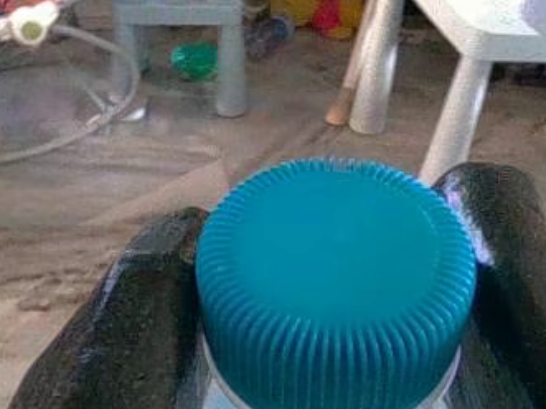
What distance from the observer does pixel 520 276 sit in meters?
0.069

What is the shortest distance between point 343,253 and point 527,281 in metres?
0.019

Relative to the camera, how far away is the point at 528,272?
6.9 cm

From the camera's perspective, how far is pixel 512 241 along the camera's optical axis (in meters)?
0.073

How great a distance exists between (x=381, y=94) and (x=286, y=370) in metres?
1.445

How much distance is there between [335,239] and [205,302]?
1.6 cm

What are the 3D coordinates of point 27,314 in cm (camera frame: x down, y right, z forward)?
(17.7, -39.8, 108.8)

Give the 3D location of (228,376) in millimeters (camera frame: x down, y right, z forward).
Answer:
(19, -5, 74)

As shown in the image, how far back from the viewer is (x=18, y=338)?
3.445ft

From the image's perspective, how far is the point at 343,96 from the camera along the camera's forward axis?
1.552m

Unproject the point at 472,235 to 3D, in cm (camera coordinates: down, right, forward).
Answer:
(0.3, 2.3, 7.7)

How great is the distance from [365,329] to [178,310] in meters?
0.019

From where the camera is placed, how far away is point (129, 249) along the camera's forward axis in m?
0.081

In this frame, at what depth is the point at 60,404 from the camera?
0.194 feet

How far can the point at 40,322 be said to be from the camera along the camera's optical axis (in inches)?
42.43

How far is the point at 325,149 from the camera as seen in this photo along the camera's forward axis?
4.877ft

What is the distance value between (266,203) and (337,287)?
1.6cm
